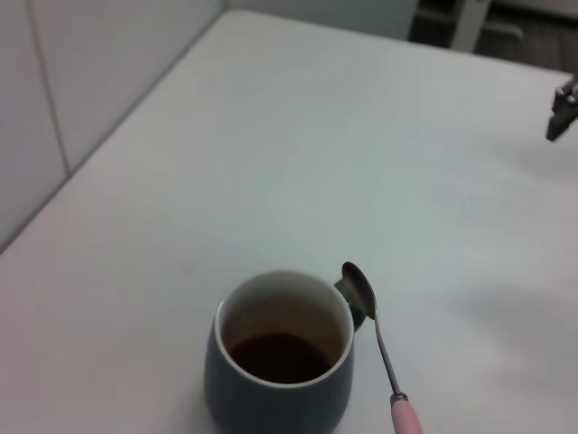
please estimate depth for the spot at pixel <151, 70> ~61.9cm.
Could you tell me how far apart the spot at pixel <117, 221> and the spot at pixel <293, 26> really are? ~42.1cm.
Ranking the spot at pixel <293, 26> and the spot at pixel <361, 307> by distance from the camera, which comes out farther? The spot at pixel <293, 26>.
I'd like the distance from the camera to the spot at pixel <284, 68>. ~68.2cm.
Find the depth of the spot at pixel <229, 118>. ~59.8cm.
At what distance from the camera does the spot at pixel <62, 109> appear? ~47.8cm.
How far from the camera would you say the spot at pixel <117, 221> is? ~47.9cm.
Work out how far the spot at pixel <62, 109> is from the spot at pixel <229, 118>. ~17.9cm.
